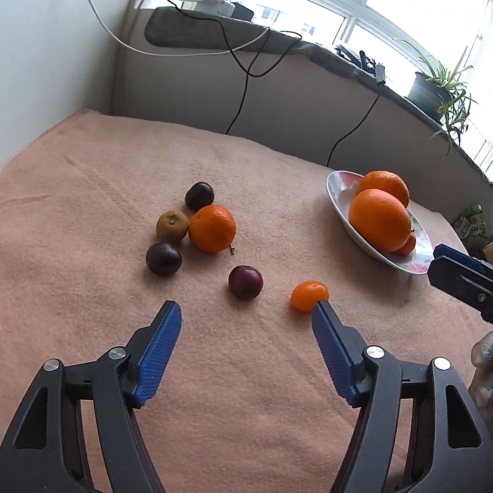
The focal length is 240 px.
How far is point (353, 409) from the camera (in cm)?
13.0
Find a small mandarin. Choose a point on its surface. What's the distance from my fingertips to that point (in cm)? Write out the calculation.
Where the fingertips would meet: at (247, 304), depth ≈ 13.1 cm
Small mandarin: at (309, 295), depth ≈ 16.9 cm
Forward = object depth − fingertip depth = 16.9 − 13.1 = 3.8 cm
Right of the fingertips ≈ 4.5 cm
Down from the fingertips ≈ 0.4 cm
Total distance = √(forward² + right² + down²) = √(3.8² + 4.5² + 0.4²) = 5.9 cm
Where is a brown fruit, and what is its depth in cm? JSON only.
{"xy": [171, 226], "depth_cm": 17.7}
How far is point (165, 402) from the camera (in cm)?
10.7
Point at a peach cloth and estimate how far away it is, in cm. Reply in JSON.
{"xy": [53, 223], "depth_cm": 15.6}
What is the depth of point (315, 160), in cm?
52.9
